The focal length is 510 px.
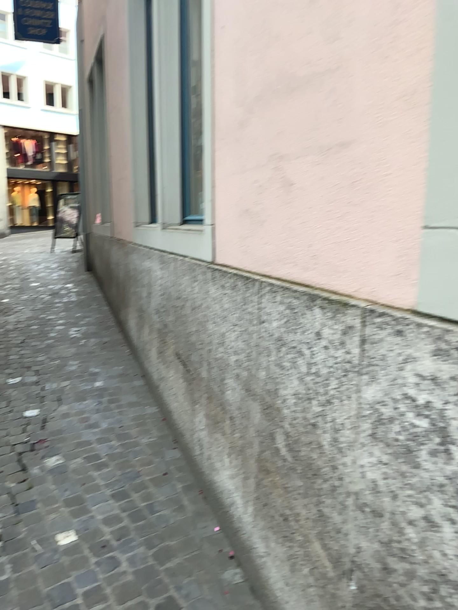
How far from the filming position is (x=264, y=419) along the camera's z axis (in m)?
1.73

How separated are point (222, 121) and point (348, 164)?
0.96 meters

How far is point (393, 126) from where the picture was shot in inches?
43.5

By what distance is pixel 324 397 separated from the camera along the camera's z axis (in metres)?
1.36

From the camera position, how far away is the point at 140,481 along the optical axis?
2.61 metres

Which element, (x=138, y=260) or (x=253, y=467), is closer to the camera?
(x=253, y=467)

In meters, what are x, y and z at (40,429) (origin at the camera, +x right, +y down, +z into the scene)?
(-1.18, 0.82, 3.18)

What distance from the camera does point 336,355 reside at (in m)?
1.30

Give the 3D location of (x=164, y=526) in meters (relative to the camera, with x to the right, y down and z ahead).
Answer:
(-0.28, 1.02, 2.28)

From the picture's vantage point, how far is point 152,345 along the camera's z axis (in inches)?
131

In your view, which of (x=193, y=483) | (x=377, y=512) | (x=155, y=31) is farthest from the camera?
(x=155, y=31)

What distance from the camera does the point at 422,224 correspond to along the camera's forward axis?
40.0 inches

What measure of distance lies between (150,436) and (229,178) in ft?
5.77

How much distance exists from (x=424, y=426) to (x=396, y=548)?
30cm

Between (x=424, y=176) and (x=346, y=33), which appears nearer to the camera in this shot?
(x=424, y=176)

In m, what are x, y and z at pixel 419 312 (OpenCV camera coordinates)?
(0.39, 0.03, 1.03)

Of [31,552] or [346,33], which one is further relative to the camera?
[31,552]

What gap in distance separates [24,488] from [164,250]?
1.47m

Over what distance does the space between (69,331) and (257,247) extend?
363 centimetres

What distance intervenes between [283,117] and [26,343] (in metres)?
3.80

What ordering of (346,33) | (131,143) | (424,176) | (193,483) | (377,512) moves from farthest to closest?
(131,143)
(193,483)
(346,33)
(377,512)
(424,176)

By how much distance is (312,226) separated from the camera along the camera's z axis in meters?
1.44

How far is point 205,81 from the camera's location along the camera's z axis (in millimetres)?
2381
